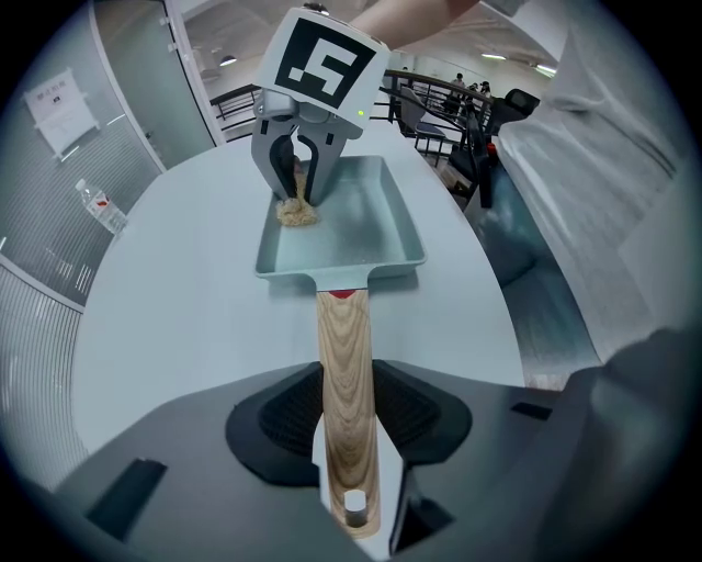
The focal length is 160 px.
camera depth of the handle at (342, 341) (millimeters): 108
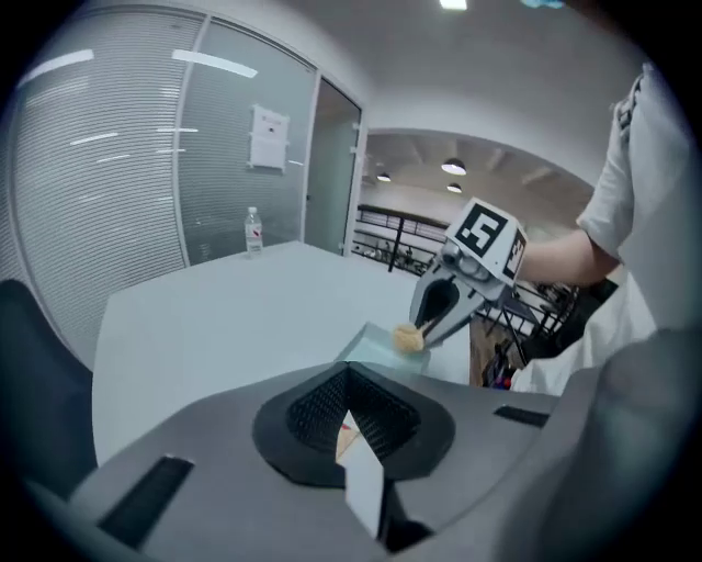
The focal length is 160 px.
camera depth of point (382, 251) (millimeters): 2530
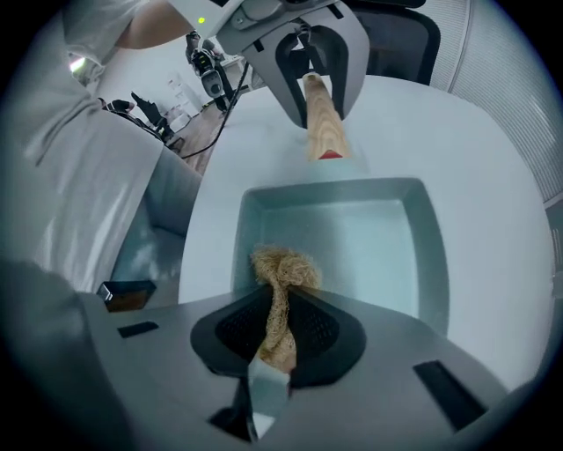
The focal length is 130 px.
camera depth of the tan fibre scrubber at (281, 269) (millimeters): 114
